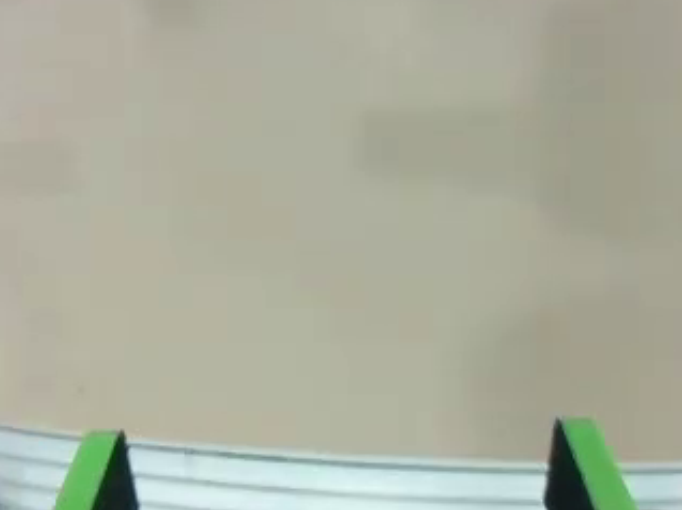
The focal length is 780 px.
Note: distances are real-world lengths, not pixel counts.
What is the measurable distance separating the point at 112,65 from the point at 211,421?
0.190 metres

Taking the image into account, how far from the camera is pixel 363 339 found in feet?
1.216

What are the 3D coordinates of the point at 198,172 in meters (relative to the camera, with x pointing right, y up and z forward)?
(-0.065, 0.038, 0.352)

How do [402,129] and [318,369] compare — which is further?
[318,369]

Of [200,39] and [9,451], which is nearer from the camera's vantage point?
[200,39]

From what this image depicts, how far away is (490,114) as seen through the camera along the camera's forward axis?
0.321 meters

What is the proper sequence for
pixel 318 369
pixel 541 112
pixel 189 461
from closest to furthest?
pixel 541 112
pixel 318 369
pixel 189 461

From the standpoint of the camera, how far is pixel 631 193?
323mm

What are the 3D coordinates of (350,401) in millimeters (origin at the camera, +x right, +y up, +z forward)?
(5, -74, 386)

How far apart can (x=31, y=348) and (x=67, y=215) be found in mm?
87

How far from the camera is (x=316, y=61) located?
1.062ft

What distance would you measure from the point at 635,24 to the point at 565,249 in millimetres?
104

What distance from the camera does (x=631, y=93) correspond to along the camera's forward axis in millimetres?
307

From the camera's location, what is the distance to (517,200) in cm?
33.3

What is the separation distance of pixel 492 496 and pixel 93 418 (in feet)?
0.993

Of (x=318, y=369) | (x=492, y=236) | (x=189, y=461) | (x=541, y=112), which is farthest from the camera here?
(x=189, y=461)

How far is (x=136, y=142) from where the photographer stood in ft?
1.150

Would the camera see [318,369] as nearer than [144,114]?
No

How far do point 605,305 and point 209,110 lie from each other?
0.659 feet

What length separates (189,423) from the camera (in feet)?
1.334

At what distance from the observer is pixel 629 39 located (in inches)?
11.76

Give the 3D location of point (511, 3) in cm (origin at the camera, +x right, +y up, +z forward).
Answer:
(7.0, 10.2, 30.2)

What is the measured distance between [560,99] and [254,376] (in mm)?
200
